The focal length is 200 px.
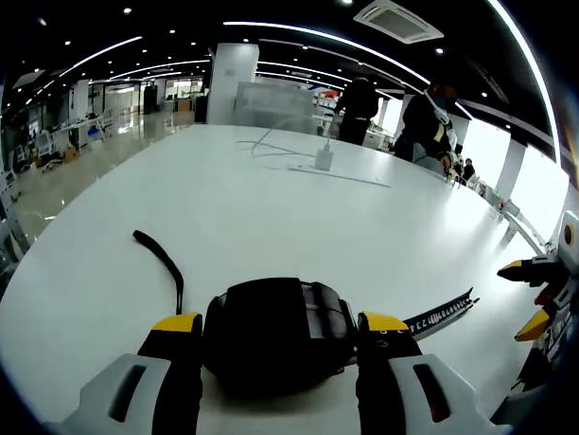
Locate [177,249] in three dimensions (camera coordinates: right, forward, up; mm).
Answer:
(-126, 198, -36)

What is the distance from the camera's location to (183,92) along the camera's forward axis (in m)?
4.38

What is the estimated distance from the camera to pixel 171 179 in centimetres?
33.2

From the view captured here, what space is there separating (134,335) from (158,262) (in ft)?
0.28

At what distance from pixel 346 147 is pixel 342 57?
205.91 inches

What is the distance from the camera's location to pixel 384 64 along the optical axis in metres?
3.78

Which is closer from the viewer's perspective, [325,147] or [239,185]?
[239,185]

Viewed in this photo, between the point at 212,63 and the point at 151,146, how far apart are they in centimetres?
526.3

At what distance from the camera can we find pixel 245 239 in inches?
9.32

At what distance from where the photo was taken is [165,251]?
7.20 inches

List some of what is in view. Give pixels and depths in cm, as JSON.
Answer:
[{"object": "strap", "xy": [168, 262], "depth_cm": 17.1}]

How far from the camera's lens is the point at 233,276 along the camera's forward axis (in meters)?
0.19

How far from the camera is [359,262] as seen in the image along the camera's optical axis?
0.772ft

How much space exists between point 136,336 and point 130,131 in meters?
5.00

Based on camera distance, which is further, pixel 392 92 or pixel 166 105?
pixel 392 92

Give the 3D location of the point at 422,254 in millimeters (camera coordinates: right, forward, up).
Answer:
(219, 273, -60)

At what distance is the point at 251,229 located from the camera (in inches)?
9.97

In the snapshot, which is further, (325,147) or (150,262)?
(325,147)
